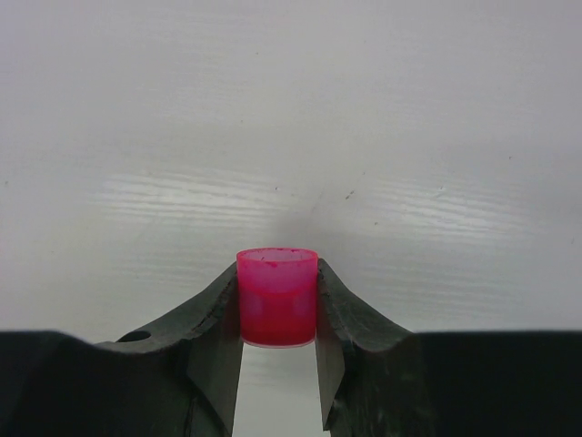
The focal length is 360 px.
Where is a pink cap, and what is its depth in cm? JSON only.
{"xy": [277, 277], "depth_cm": 11.7}
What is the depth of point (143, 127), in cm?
18.6
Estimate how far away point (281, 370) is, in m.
0.188
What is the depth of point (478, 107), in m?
0.174
